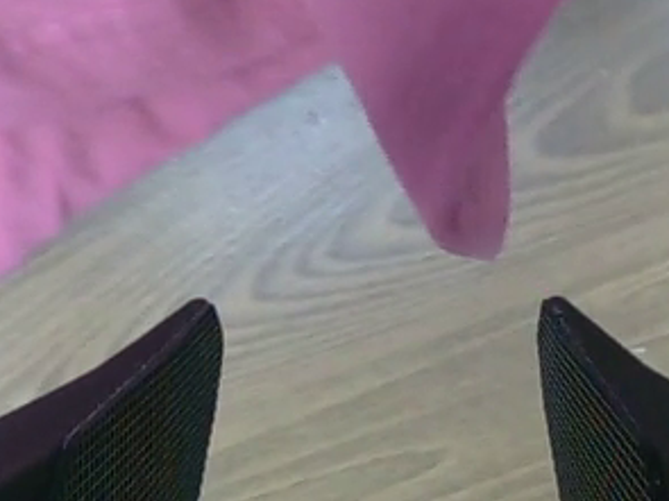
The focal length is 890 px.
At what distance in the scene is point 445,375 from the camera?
0.827 feet

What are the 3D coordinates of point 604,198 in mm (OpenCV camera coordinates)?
(65, -12, 209)

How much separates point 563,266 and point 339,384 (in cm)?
7.7

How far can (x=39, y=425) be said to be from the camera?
99mm

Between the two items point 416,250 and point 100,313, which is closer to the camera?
point 416,250

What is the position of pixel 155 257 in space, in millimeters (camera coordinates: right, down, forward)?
(-48, 2, 246)

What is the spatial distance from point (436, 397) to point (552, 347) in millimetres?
124

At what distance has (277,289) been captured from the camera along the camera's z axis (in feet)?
0.802

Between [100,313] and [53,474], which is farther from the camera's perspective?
[100,313]

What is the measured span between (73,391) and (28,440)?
0.054 ft

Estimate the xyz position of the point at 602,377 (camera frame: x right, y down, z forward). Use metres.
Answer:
(0.032, 0.015, 0.106)

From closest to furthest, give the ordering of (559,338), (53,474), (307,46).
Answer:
1. (53,474)
2. (559,338)
3. (307,46)

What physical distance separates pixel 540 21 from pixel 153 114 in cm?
9.4

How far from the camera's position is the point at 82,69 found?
0.212 m

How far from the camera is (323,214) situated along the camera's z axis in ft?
0.745

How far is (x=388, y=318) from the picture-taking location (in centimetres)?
24.3

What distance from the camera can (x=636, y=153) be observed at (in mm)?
200

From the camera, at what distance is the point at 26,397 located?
0.950 feet

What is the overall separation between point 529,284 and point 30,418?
6.01 inches

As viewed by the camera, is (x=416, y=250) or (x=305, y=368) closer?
(x=416, y=250)

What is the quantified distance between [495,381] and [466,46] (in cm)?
10.6

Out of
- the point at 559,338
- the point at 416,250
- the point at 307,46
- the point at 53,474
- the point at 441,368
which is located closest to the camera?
the point at 53,474

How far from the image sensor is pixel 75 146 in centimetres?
22.6
